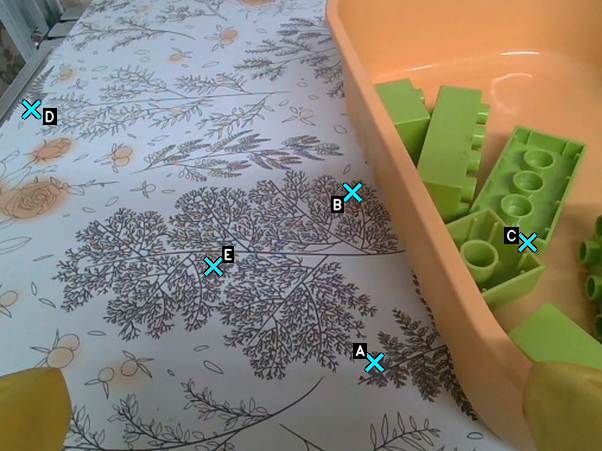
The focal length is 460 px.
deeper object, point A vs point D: Point D.
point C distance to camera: 7.2 inches.
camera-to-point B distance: 9.0 inches.
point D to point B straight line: 8.6 inches.
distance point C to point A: 3.0 inches.
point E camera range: 8.1 inches.
